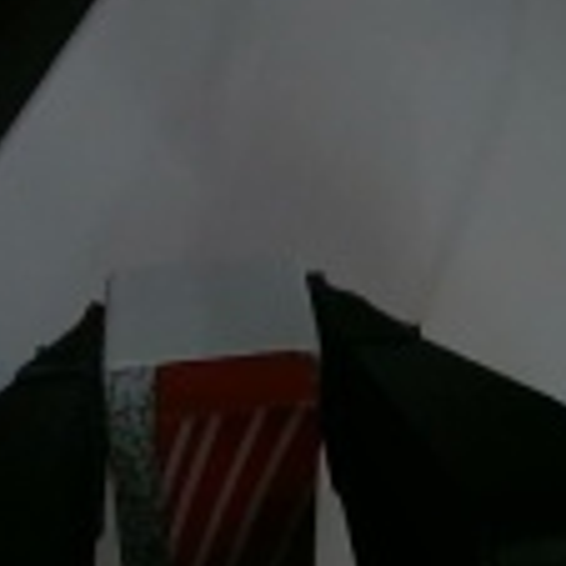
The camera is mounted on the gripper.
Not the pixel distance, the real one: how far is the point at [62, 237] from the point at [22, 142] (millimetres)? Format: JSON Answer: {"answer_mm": 26}
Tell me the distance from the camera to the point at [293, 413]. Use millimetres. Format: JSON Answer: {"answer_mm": 111}
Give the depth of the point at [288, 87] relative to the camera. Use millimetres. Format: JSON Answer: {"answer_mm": 282}
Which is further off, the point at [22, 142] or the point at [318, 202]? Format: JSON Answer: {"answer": "point at [318, 202]"}
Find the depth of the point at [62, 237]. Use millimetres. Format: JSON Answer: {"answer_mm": 247}
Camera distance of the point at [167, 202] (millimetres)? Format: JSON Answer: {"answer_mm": 262}
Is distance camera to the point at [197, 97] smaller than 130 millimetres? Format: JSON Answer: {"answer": false}
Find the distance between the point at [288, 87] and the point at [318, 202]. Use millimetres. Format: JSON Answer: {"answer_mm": 33}
